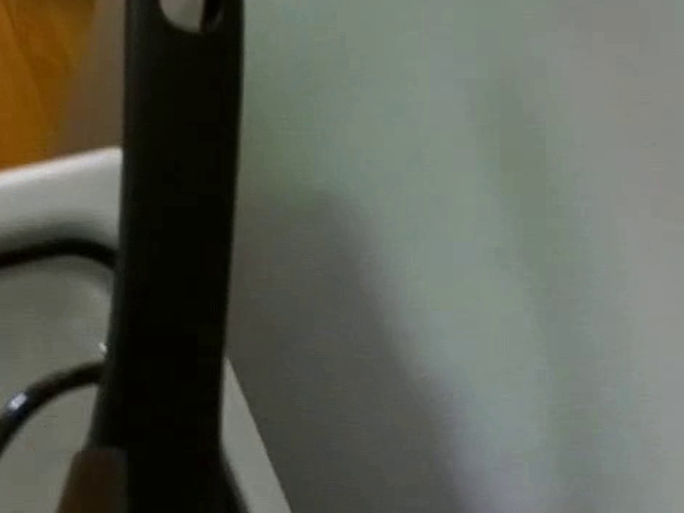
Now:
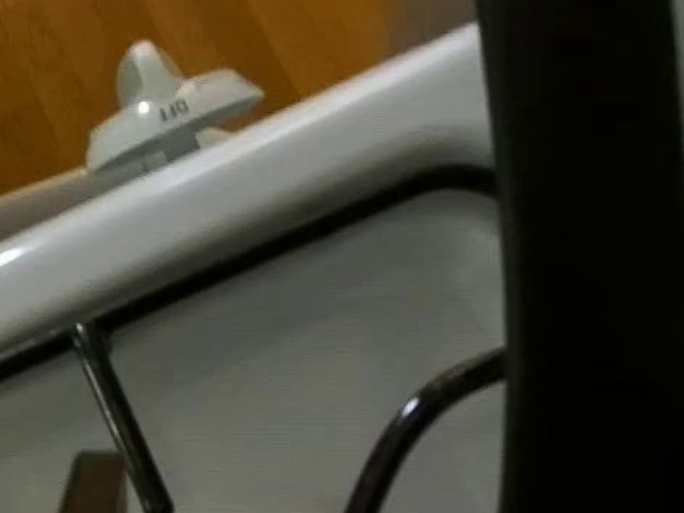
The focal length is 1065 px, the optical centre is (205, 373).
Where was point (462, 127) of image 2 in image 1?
[98, 215]
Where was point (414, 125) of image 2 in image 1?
[55, 208]
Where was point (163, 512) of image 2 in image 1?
out of view
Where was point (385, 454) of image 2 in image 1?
out of view
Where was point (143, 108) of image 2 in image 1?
out of view
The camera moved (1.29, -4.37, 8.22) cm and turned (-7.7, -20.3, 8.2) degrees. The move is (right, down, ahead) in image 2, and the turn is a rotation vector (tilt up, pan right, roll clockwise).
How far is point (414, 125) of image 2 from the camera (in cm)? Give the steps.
In image 1: (55, 208)
Lens distortion: small
Without the rotation = (55, 208) rotated by (7.7, 20.3, -8.2) degrees = (403, 51)
Parallax in y = 51 − 125 = -74 px
Pixels from centre = 51 − 373 = -322 px
Depth = (focal length × move down − pixels from centre × move ahead) ÷ parallax = (1065 × (-4.37) − (-322) × 8.22) ÷ (-74) = (-4654.05 − (-2646.84)) ÷ (-74) = -2007.21 ÷ (-74) = 27.1 cm
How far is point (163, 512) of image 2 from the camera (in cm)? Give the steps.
In image 1: out of view, so can't triangulate
Depth ≈ 22.1 cm
